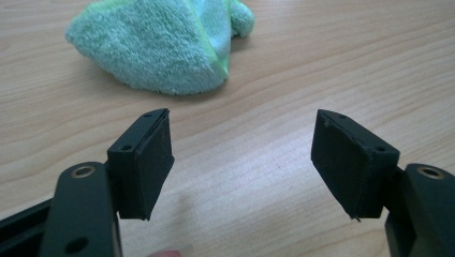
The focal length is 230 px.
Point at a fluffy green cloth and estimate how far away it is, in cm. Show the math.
Position in the image: (157, 41)
Edge pixels: (76, 47), (230, 47)
Size in pixels = 230 - 76 = 154 px
True size: about 10.4 cm
Distance = focal length * true size / size in pixels = 230 * 10.4 / 154 = 15.5 cm
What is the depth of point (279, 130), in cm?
16.3
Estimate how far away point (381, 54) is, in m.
0.213
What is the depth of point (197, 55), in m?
0.150
